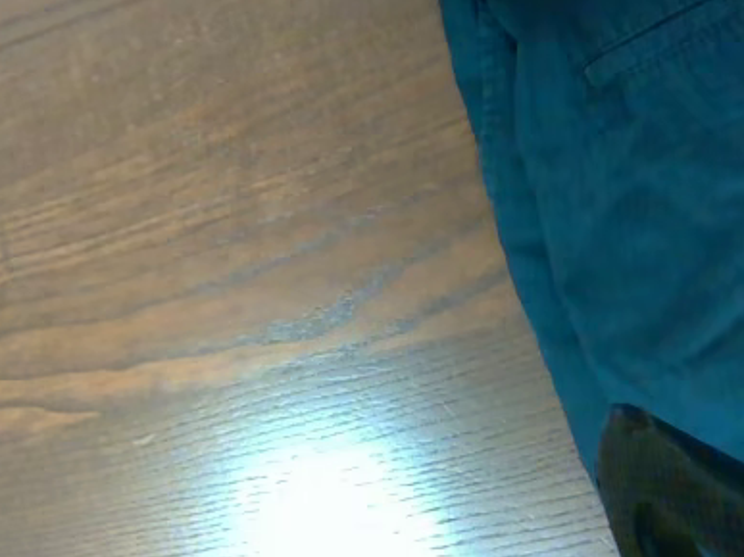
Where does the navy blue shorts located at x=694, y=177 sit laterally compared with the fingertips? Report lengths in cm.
Right 15.3 cm.
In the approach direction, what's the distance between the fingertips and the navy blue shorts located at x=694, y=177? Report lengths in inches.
About 5.8 in.
